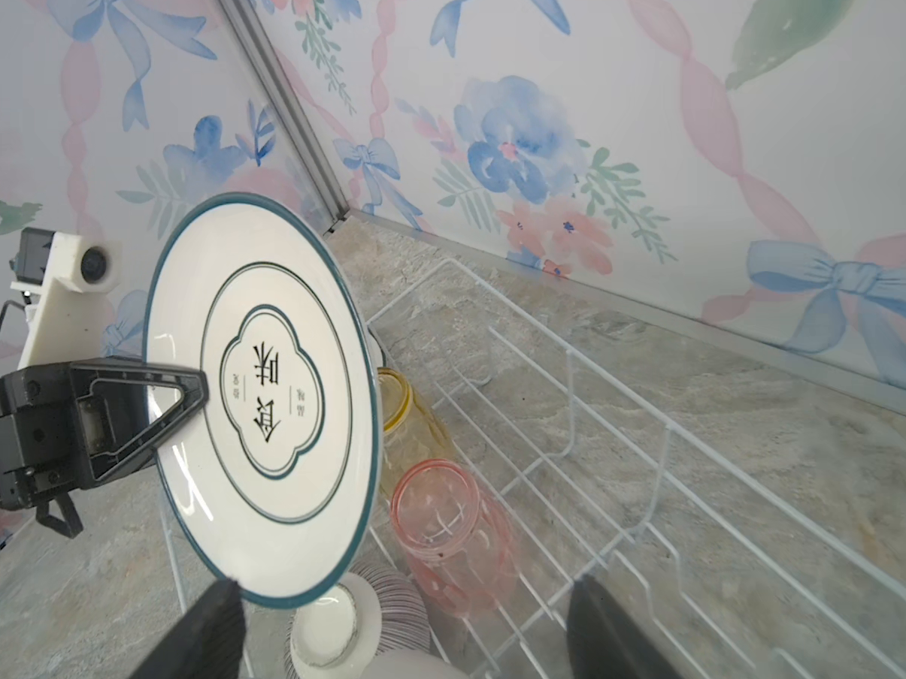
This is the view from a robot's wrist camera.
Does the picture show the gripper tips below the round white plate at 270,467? Yes.
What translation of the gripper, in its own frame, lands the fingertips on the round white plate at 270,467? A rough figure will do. In the end effector's frame, the offset from the fingertips to the round white plate at 270,467 is 0.06 metres to the left, 0.08 metres down and 0.13 metres forward.
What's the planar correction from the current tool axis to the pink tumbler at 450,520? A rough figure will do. The in-plane displacement from the gripper axis to the pink tumbler at 450,520 amounts to 0.03 metres to the right and 0.17 metres down.
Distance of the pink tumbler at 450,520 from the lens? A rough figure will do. The pink tumbler at 450,520 lies at roughly 0.33 metres from the camera.
